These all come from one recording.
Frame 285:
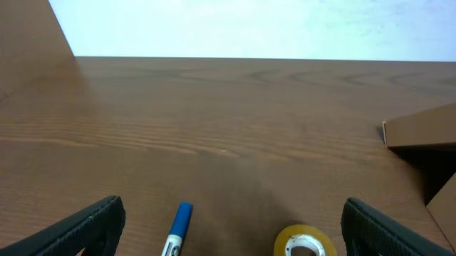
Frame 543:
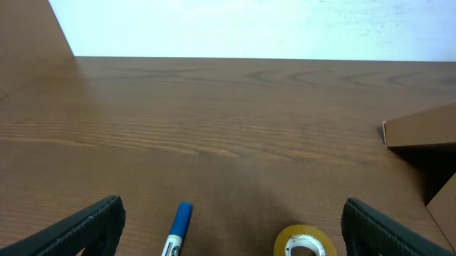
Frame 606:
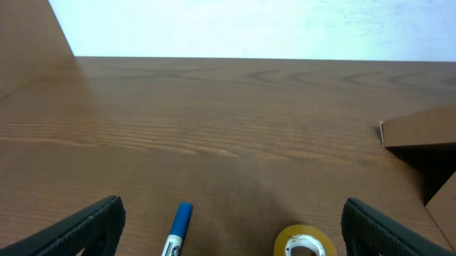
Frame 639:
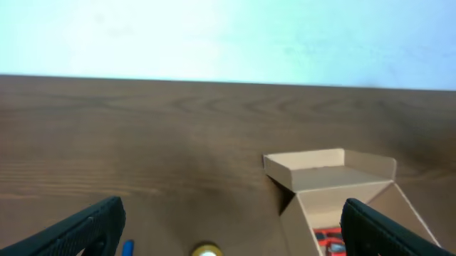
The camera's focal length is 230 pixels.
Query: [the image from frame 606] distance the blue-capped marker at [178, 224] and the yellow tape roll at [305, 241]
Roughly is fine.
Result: about 5 inches
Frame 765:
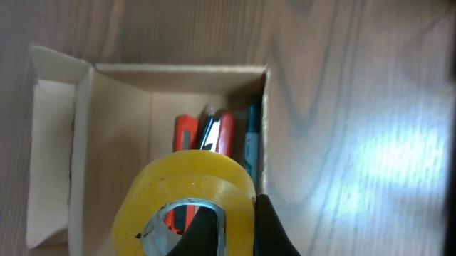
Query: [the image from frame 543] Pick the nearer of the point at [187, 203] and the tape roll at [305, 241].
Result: the tape roll at [305, 241]
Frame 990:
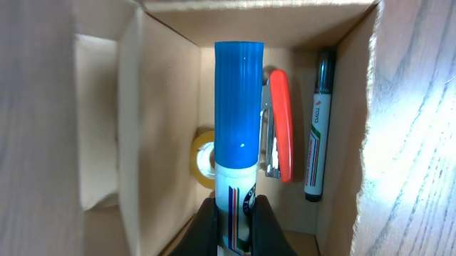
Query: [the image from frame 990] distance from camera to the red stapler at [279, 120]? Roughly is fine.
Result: about 8 inches
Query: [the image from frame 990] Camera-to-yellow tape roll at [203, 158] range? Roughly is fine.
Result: about 9 inches
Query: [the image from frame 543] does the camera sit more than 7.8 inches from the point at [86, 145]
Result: yes
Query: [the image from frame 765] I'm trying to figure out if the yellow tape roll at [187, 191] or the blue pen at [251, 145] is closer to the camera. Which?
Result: the yellow tape roll
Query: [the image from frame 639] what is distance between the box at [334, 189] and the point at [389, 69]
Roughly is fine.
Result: about 21 inches
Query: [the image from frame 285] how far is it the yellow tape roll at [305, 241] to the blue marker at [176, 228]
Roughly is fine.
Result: about 5 inches
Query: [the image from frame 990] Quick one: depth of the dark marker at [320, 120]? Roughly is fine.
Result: about 8 inches
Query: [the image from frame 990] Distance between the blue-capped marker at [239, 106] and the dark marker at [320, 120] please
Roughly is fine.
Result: about 6 inches
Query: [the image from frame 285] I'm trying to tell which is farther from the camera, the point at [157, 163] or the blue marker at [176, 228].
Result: the point at [157, 163]
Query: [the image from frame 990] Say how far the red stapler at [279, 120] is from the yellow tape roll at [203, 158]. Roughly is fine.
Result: about 3 inches
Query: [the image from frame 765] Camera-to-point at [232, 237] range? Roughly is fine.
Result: about 3 inches
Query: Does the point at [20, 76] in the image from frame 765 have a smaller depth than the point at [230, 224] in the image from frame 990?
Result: no
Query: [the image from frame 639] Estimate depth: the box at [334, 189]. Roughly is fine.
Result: about 15 inches
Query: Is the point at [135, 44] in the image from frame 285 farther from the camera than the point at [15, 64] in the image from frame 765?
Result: yes
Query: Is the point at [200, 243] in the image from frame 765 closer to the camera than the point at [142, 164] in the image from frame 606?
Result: yes
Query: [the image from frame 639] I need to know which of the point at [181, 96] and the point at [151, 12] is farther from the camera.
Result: the point at [181, 96]
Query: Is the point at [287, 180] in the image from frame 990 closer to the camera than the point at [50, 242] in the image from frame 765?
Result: yes
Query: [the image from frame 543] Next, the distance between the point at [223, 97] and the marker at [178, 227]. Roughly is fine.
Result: about 11 inches
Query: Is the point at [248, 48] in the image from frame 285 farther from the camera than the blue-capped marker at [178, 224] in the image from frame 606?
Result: yes
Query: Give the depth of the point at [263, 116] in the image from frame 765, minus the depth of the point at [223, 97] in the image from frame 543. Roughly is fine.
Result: -9 inches
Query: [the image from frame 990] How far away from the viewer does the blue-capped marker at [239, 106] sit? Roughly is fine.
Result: about 3 inches
